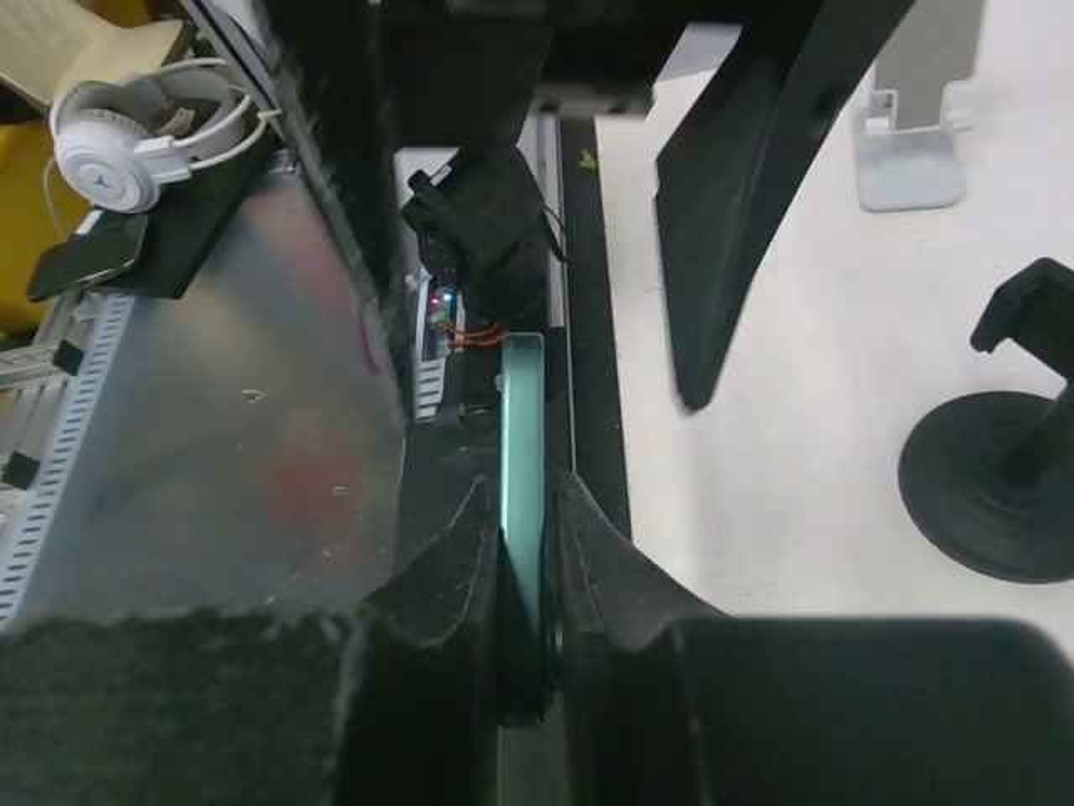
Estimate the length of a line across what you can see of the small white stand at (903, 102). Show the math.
True size: about 6.4 cm
Edges: (869, 99), (964, 109)
Size in the image = sqrt((964 - 869)^2 + (109 - 99)^2) = 96 px
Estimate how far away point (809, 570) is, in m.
0.378
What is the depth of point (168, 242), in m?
0.690
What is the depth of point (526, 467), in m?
0.116
